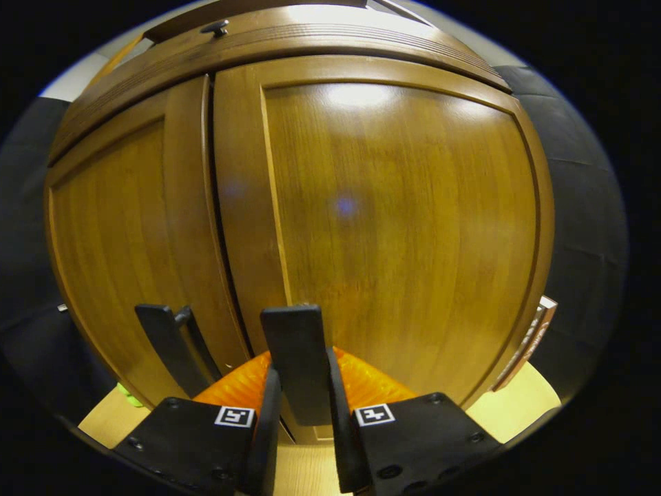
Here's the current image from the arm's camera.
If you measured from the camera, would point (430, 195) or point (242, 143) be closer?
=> Point (242, 143)
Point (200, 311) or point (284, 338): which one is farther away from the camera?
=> Point (200, 311)
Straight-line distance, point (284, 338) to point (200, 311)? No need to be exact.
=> 7 centimeters
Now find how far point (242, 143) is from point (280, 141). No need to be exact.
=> 2 centimeters
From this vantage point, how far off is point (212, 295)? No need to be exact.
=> 13 centimeters
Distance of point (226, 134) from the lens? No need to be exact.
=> 10 centimeters
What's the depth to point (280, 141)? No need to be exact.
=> 11 centimeters
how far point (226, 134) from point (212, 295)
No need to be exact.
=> 12 centimeters
